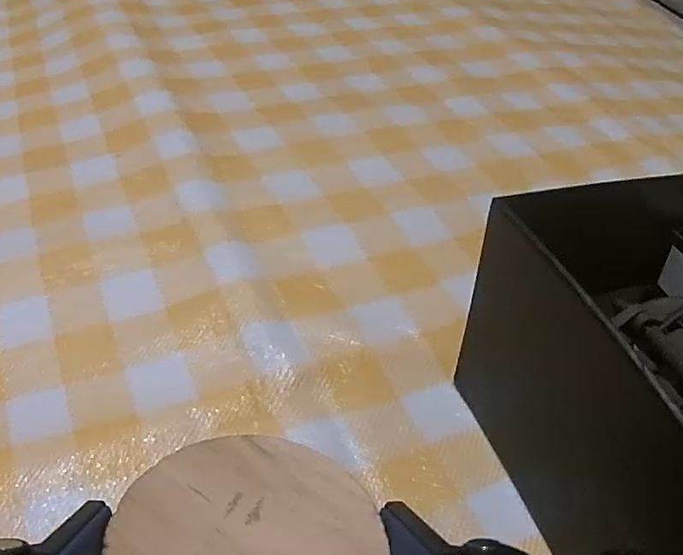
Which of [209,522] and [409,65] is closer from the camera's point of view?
[209,522]

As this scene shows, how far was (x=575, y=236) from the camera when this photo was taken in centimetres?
17.5

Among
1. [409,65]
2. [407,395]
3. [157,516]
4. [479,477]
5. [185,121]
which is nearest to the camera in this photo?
[157,516]

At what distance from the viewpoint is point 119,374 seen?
182 millimetres

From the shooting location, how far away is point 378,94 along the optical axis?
329 mm

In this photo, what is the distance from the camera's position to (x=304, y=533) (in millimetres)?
136

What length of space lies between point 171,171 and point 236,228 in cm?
4.5

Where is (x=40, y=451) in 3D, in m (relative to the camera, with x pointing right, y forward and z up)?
(-0.083, 0.158, -0.047)

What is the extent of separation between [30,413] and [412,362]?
11.9cm

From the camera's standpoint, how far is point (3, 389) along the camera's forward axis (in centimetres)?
17.1

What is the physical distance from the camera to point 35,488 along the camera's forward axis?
14.9 centimetres

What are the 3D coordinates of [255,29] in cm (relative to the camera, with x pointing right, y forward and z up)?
(-5.0, 38.0, 15.8)

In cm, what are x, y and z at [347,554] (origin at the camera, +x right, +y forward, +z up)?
(0.2, 13.3, -6.1)

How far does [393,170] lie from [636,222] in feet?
0.39

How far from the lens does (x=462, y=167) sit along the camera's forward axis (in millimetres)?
285

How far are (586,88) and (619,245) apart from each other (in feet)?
0.73

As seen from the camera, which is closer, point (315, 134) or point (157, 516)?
point (157, 516)

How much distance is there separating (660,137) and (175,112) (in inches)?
10.63

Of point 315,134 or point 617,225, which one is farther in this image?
point 315,134

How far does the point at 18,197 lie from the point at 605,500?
23.7cm

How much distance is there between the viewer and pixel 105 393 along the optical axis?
17.6 centimetres

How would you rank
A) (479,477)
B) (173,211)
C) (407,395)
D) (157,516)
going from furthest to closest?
(173,211)
(407,395)
(479,477)
(157,516)

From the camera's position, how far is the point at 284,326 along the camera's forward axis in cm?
20.4
